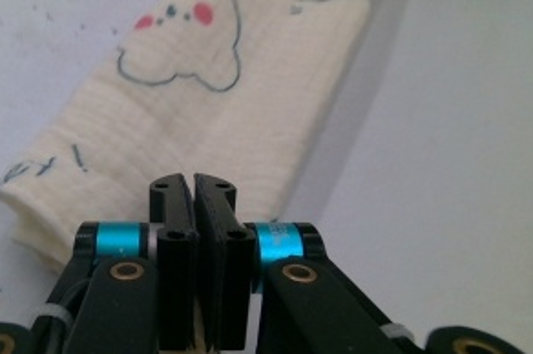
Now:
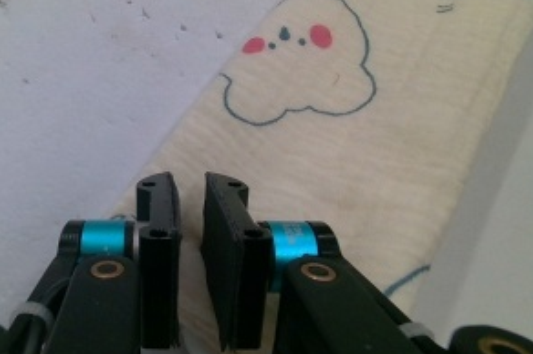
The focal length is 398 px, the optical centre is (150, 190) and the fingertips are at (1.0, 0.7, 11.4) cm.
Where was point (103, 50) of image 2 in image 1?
[8, 47]
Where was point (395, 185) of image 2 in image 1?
[258, 151]
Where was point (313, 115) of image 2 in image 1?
[196, 84]
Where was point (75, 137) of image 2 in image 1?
out of view
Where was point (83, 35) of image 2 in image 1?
out of view
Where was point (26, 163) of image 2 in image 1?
out of view
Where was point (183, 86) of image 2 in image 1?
[79, 73]
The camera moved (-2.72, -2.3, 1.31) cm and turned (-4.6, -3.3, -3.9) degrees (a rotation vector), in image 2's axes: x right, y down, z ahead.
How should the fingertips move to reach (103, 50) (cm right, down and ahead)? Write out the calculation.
Match in image 1: (8, 47)
Lens distortion: small
Without the rotation = (8, 47) rotated by (4.6, 3.3, 3.9) degrees = (40, 4)
Disparity in x = 40 - 103 = -63 px
Pixels from centre = 40 - 150 = -110 px
Depth = (focal length · move right - pixels from centre · move ahead) / disparity = (398 · (-2.72) - (-110) · 1.31) / (-63) = (-1082.56 - (-144.1)) / (-63) = -938.46 / (-63) = 14.9 cm
Right of the camera = (x - centre x) · depth / focal length = (103 - 150) · 14.9 / 398 = -1.8 cm
Down from the camera = (y - centre y) · depth / focal length = (50 - 190) · 14.9 / 398 = -5.2 cm
Offset = (right, down, depth) - fingertips = (-1.8, -5.2, 14.9) - (1.0, 0.7, 11.4) = (-2.8, -5.9, 3.5) cm
Between the fingers? no
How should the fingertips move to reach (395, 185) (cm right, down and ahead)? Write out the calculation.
Match in image 1: (258, 151)
Lens distortion: small
Without the rotation = (258, 151) rotated by (4.6, 3.3, 3.9) degrees = (288, 126)
Disparity in x = 288 - 395 = -107 px
Pixels from centre = 288 - 150 = 138 px
Depth = (focal length · move right - pixels from centre · move ahead) / disparity = (398 · (-2.72) - 138 · 1.31) / (-107) = (-1082.56 - 180.78) / (-107) = -1263.34 / (-107) = 11.8 cm
Right of the camera = (x - centre x) · depth / focal length = (395 - 150) · 11.8 / 398 = 7.3 cm
Down from the camera = (y - centre y) · depth / focal length = (185 - 190) · 11.8 / 398 = -0.1 cm
Offset = (right, down, depth) - fingertips = (7.3, -0.1, 11.8) - (1.0, 0.7, 11.4) = (6.3, -0.8, 0.4) cm
Between the fingers? no
